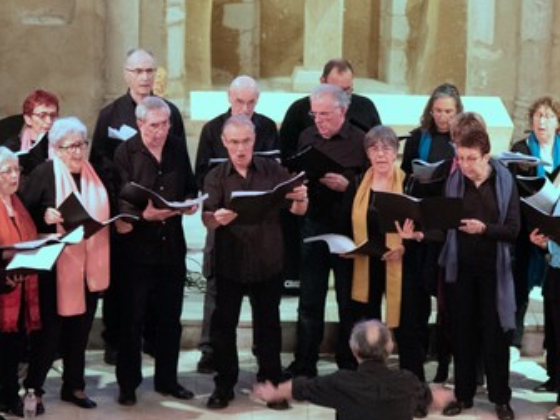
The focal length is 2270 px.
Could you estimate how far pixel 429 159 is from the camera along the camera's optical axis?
11.5 m

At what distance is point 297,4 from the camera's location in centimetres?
2022

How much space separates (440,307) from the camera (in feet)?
37.1

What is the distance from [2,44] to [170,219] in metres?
4.98

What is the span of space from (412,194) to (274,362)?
1080mm

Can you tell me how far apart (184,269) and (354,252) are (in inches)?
35.9

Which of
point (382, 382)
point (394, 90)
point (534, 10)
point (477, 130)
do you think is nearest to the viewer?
point (382, 382)

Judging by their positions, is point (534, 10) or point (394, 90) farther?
point (394, 90)

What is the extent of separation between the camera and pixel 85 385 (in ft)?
38.4

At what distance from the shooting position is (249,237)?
11.0 metres

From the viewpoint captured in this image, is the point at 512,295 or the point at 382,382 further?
the point at 512,295

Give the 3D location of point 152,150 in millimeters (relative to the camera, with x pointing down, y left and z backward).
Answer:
(-289, 623, -11143)

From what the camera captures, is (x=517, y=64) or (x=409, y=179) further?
(x=517, y=64)

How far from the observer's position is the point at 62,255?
10.9 meters

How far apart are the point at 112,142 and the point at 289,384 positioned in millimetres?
2465

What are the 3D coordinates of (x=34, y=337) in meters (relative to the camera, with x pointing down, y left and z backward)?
(0.62, 1.20, -11.12)

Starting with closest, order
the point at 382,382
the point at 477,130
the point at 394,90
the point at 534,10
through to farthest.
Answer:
the point at 382,382 < the point at 477,130 < the point at 534,10 < the point at 394,90

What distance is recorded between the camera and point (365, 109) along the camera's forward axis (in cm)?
1202

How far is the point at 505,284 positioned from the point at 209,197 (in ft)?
4.90

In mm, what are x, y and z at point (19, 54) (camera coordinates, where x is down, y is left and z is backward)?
(-1073, 1794, -15723)

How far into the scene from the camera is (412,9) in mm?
19868

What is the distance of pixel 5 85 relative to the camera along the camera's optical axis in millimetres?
15779

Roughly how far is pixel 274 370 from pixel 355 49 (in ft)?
30.6
